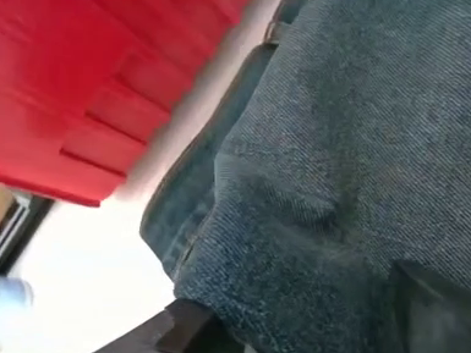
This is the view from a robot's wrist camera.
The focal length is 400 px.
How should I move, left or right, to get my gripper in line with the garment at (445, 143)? right
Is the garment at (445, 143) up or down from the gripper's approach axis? up
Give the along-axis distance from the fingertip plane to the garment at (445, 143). around 1.3 in
